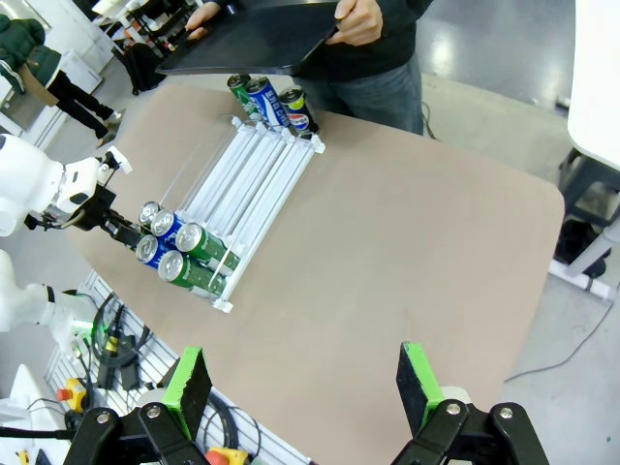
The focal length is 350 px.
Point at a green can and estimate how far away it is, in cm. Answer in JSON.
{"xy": [177, 270], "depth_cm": 52.6}
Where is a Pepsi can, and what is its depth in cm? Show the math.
Position in the image: (294, 101)
Opposite edges: (287, 116), (309, 107)
Size in the image = √((309 - 287)² + (116 - 107)²) = 24 px
Actual size ≈ 4.6 cm
Distance = focal length × actual size / size in the image = 350 × 4.6 / 24 = 67.1 cm
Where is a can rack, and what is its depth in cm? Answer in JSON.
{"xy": [235, 198], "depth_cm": 71.7}
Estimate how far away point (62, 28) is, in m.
2.734
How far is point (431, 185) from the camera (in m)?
0.590
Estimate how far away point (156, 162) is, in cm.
87.2
